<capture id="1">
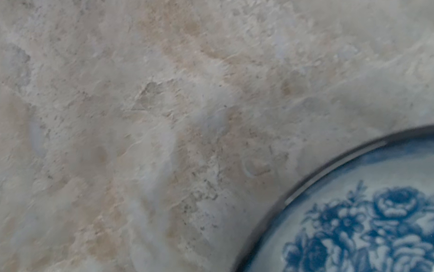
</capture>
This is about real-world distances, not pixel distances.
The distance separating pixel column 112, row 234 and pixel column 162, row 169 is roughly 3.6cm.
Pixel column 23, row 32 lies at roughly 12.9cm from the camera.
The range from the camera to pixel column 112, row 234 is 13.5cm.
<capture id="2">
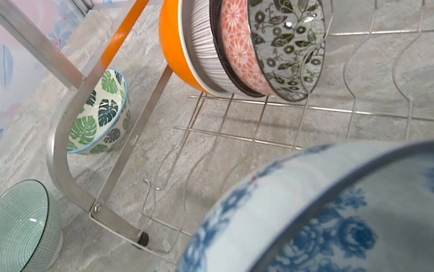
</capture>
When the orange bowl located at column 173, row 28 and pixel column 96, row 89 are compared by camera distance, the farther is pixel column 96, row 89.
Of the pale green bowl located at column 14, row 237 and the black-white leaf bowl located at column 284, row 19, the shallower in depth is the black-white leaf bowl.
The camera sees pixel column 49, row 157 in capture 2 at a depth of 22.1cm.
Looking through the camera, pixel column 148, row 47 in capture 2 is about 49.0cm away.
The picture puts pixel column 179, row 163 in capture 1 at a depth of 13.2cm.
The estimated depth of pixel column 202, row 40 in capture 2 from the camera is 24.1cm.
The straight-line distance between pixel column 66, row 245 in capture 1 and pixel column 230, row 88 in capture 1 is 9.8cm.
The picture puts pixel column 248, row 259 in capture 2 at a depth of 6.4cm.
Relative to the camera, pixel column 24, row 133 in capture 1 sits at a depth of 13.3cm.
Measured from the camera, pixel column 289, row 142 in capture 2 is 31.8cm away.
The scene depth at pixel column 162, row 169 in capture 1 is 13.3cm.
